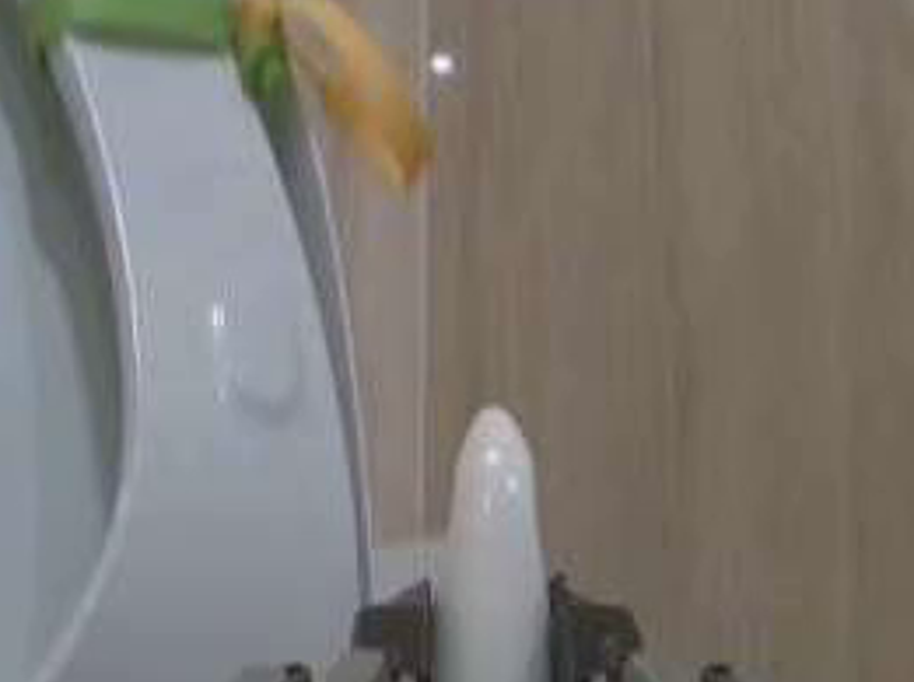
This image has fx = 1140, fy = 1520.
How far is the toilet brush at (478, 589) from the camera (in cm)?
19.2
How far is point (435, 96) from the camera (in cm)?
97.8
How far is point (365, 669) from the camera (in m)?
0.163
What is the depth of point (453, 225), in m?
0.930
